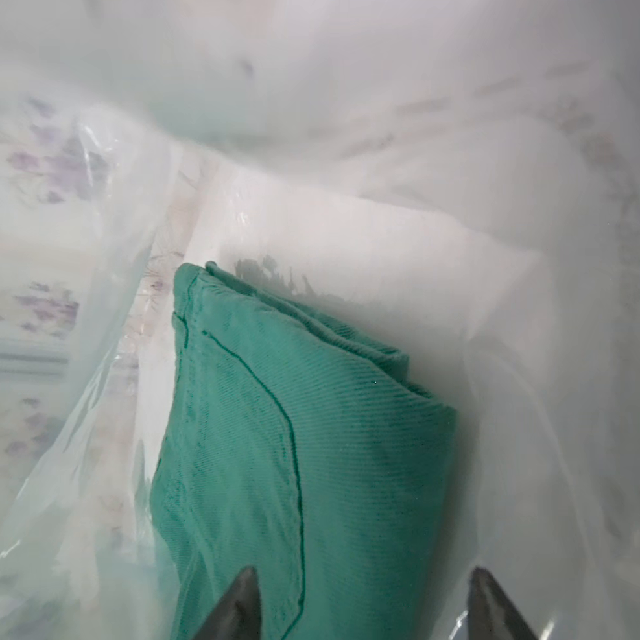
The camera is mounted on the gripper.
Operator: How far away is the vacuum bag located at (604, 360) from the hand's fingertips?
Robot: 0.07 meters
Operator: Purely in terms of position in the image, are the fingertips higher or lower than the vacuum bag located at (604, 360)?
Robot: lower
